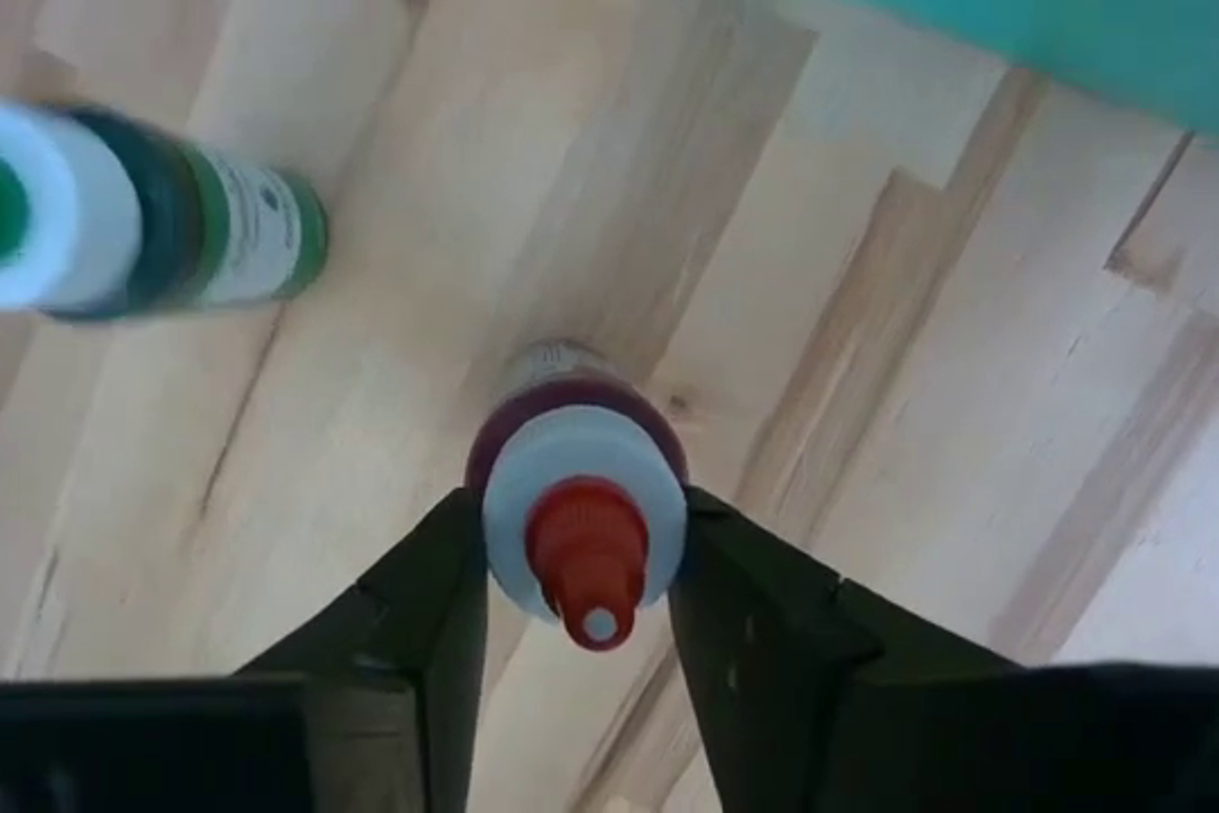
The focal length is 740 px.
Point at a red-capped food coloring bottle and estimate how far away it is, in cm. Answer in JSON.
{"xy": [579, 509], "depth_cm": 8.9}
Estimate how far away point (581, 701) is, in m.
0.20
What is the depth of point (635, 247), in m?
0.18
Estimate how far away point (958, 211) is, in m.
0.18
